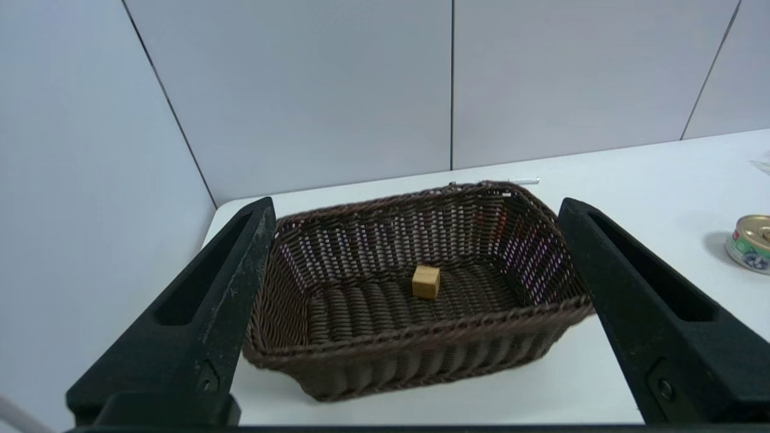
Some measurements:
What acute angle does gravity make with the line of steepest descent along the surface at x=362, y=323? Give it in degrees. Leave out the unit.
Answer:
87
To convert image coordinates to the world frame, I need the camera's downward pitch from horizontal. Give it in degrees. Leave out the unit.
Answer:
39
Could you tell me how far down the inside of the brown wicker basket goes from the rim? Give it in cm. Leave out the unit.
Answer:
9.9
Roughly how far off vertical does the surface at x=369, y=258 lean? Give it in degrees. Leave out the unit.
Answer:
19
